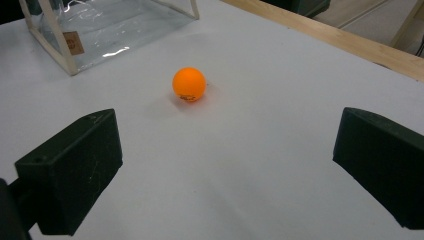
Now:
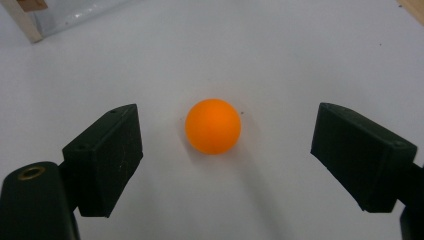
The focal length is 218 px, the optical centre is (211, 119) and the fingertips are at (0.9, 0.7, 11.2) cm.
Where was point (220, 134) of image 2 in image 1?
[192, 81]
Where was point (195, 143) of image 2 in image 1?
[179, 92]
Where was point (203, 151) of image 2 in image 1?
[184, 95]
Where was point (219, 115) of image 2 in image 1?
[191, 72]
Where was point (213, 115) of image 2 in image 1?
[187, 73]
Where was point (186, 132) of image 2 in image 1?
[173, 88]
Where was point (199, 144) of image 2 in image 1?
[181, 91]
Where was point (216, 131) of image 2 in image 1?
[190, 80]
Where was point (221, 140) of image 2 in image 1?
[194, 85]
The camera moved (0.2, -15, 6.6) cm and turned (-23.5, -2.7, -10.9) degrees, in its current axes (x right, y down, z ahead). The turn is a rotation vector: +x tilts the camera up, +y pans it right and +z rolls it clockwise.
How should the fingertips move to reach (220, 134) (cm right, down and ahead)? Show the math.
Match in image 1: (192, 81)
Lens distortion: small
With the camera's turn undone = (192, 81) rotated by (23.5, 2.7, 10.9) degrees = (218, -27)
Shift in y = -27 - 134 = -161 px
Pixels from centre = -27 - 119 = -146 px
Depth = (focal length · move down - pixels from centre · move ahead) / shift = (218 · (-15) - (-146) · 6.6) / (-161) = (-3270 - (-963.6)) / (-161) = -2306.4 / (-161) = 14.3 cm
Right of the camera = (x - centre x) · depth / focal length = (220 - 211) · 14.3 / 218 = 0.6 cm
Down from the camera = (y - centre y) · depth / focal length = (134 - 119) · 14.3 / 218 = 1.0 cm
Offset = (right, down, depth) - fingertips = (0.6, 1.0, 14.3) - (0.9, 0.7, 11.2) = (-0.3, 0.3, 3.1) cm
Would the fingertips close on that exact spot? no
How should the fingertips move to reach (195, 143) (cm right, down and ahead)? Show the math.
Match in image 1: (179, 92)
Lens distortion: small
With the camera's turn undone = (179, 92) rotated by (23.5, 2.7, 10.9) degrees = (201, -15)
Shift in y = -15 - 143 = -158 px
Pixels from centre = -15 - 119 = -134 px
Depth = (focal length · move down - pixels from centre · move ahead) / shift = (218 · (-15) - (-134) · 6.6) / (-158) = (-3270 - (-884.4)) / (-158) = -2385.6 / (-158) = 15.1 cm
Right of the camera = (x - centre x) · depth / focal length = (195 - 211) · 15.1 / 218 = -1.1 cm
Down from the camera = (y - centre y) · depth / focal length = (143 - 119) · 15.1 / 218 = 1.7 cm
Offset = (right, down, depth) - fingertips = (-1.1, 1.7, 15.1) - (0.9, 0.7, 11.2) = (-2.0, 1.0, 3.9) cm
Would the fingertips close on that exact spot? no
